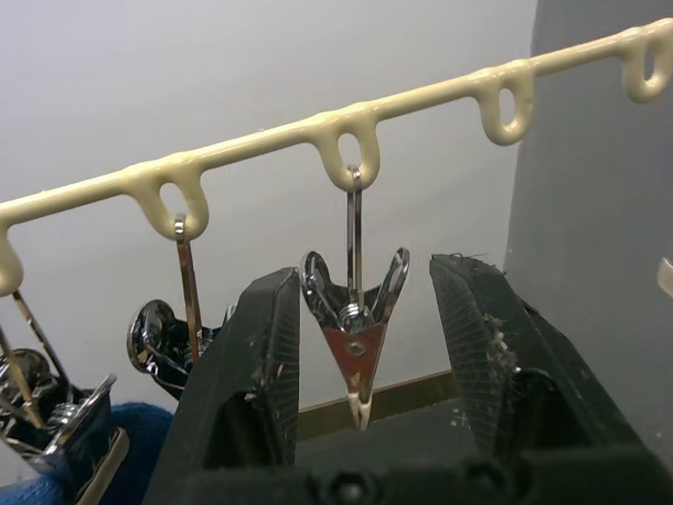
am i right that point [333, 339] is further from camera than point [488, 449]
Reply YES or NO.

YES

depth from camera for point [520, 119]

Somewhere near 0.125 m.

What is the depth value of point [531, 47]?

Roughly 0.781 m from the viewpoint.

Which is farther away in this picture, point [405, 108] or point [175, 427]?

Point [405, 108], I'd say.

